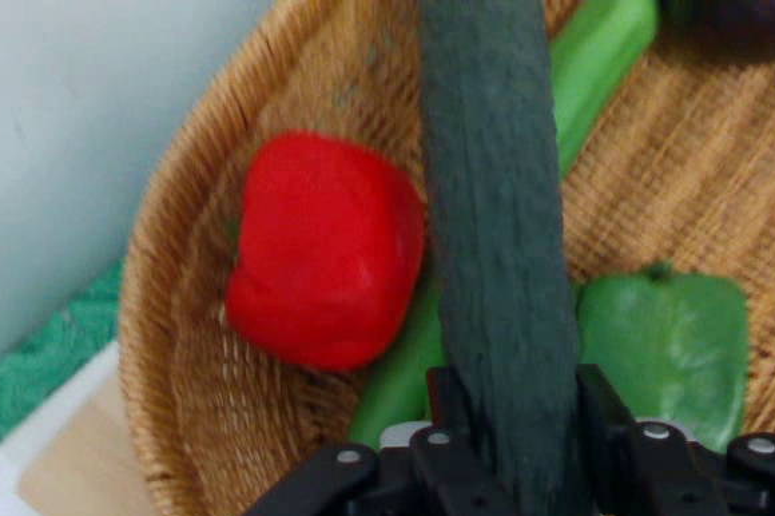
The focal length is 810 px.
Can you estimate how wide the red pepper @ 325,246 actually is?
A. 6.3 cm
B. 3.5 cm
C. 11.1 cm
Answer: A
